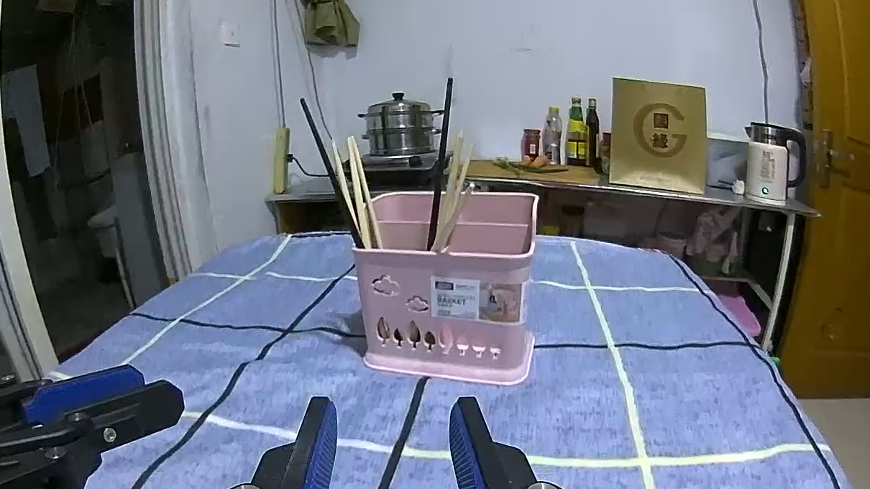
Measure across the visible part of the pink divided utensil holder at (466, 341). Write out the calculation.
Physical size: about 13.7 cm
Edge pixels: (358, 285), (526, 289)
Apparent size = sqrt((526 - 358)^2 + (289 - 285)^2) = 168 px
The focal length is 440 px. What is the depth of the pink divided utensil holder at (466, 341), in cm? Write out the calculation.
Distance = focal length * physical size / apparent size = 440 * 13.7 / 168 = 35.9 cm
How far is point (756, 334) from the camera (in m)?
1.054
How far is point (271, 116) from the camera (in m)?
1.443
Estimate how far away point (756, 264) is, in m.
1.193
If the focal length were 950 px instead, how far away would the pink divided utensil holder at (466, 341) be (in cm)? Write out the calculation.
Distance = focal length * physical size / apparent size = 950 * 13.7 / 168 = 77.5 cm
